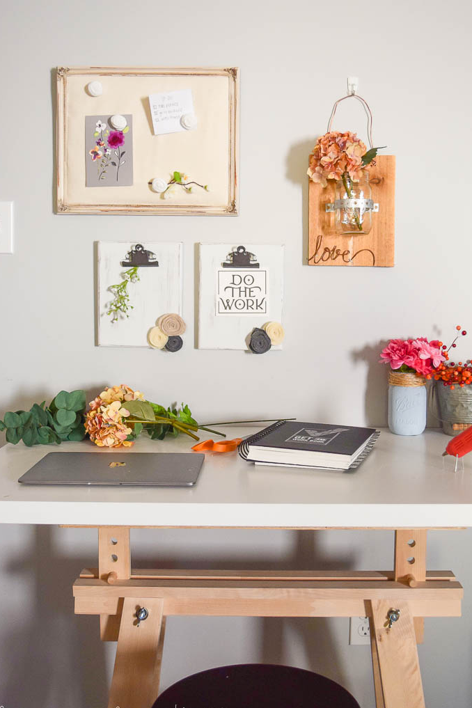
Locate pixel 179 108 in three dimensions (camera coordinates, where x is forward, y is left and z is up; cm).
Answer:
(137, 13, 55)

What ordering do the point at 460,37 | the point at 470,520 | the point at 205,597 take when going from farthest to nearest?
1. the point at 460,37
2. the point at 205,597
3. the point at 470,520

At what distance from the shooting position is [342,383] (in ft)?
4.74

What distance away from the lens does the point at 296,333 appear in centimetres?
143

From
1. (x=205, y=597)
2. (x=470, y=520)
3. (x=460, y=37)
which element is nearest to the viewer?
(x=470, y=520)

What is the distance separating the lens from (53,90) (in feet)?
4.56

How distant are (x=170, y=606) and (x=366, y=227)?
863mm

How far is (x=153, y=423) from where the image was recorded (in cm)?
131

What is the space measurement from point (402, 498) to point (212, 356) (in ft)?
2.02

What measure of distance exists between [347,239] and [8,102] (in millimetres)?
828

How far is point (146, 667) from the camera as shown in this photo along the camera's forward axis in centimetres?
108

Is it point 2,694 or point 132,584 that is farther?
point 2,694

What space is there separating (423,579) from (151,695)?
54 centimetres

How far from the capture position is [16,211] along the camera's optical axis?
142 cm

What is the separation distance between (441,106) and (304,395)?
28.5 inches

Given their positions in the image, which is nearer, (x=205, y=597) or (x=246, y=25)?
(x=205, y=597)

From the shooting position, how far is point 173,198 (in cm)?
139

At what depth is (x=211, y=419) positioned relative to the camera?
4.77 feet

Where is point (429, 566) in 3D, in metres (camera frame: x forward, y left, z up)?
(1.50, -0.47, -0.51)

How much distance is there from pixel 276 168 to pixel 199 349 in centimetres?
45

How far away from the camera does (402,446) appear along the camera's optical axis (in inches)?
49.5

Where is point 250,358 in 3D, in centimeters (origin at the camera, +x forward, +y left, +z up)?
(144, -3, -1)
